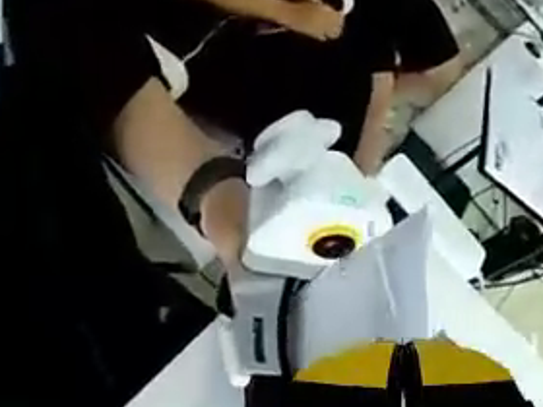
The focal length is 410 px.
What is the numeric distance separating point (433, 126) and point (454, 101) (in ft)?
0.58

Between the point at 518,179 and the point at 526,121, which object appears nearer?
the point at 518,179

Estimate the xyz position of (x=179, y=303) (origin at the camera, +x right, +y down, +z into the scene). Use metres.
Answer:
(-0.120, 0.123, 0.492)

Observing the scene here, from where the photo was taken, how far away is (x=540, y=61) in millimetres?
1415

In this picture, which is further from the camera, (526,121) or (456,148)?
(456,148)

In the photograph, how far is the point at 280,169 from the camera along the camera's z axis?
206 mm

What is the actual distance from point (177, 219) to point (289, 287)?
0.32 m

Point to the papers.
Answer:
[365, 293]

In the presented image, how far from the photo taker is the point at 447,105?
1.72 m

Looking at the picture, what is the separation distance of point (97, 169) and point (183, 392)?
0.762 ft

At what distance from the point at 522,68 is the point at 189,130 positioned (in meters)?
1.55

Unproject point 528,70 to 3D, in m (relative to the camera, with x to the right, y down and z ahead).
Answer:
(1.042, -0.551, 1.377)

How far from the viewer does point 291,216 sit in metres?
0.19

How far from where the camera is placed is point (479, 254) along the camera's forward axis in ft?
1.96

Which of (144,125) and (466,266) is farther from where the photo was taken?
(466,266)

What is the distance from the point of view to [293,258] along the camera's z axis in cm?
21.1

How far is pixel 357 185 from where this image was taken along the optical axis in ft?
0.67

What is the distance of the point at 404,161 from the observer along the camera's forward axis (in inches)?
24.37
